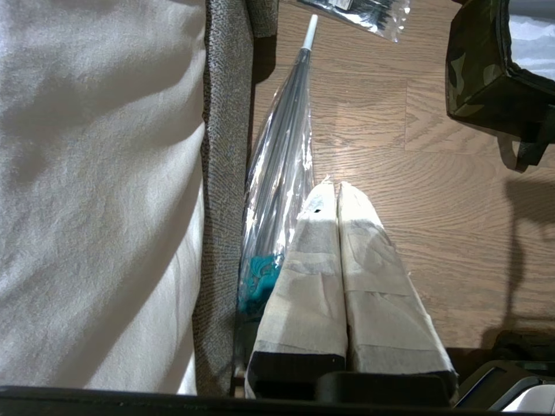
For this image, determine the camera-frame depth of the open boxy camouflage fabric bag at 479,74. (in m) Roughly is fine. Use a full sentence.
The camera is separated from the open boxy camouflage fabric bag at 479,74 by 0.54 metres.
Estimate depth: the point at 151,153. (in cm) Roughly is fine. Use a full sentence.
The z-distance from the camera to the point at 151,153 is 22 centimetres.
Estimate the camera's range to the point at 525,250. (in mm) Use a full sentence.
The point at 525,250 lies at roughly 612 millimetres from the camera.
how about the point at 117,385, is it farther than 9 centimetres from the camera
Yes.
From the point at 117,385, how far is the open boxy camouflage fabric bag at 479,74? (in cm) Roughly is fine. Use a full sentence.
Going straight from the point at 117,385 to the open boxy camouflage fabric bag at 479,74 covers 59 centimetres.
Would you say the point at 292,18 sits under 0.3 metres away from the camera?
No.
